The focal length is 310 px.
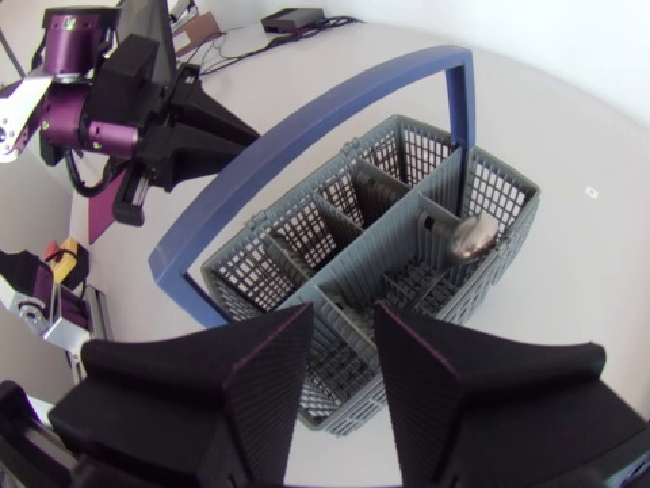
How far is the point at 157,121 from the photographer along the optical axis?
7.49 inches

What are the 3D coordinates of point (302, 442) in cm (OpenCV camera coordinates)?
(-2.4, 18.3, 24.1)

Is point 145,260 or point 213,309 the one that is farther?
point 145,260

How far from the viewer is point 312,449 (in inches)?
9.26

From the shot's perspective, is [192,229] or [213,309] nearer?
[192,229]

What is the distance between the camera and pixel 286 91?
583 millimetres

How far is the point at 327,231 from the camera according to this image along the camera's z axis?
0.277m

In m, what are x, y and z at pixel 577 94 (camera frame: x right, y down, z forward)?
(0.464, -0.274, 0.375)

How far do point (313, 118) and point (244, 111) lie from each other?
0.543 metres

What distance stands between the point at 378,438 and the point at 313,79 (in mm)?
633

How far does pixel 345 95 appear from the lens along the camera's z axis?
0.119 m

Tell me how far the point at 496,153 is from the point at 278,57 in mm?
645

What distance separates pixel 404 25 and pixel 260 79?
0.406 m

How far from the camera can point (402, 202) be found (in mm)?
214

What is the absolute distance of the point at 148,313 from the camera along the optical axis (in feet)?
1.210

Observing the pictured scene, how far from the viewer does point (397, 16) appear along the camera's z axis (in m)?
0.637

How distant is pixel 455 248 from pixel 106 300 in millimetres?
508

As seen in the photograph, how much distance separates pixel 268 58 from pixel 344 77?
0.321m

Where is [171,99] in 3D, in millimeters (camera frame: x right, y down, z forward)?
(-124, -111, 203)

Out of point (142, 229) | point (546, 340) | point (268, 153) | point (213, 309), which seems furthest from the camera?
point (142, 229)

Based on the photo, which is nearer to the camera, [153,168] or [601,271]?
[153,168]

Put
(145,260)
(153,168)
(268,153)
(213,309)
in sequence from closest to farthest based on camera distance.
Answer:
(268,153), (213,309), (153,168), (145,260)

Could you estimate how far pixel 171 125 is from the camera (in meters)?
0.212
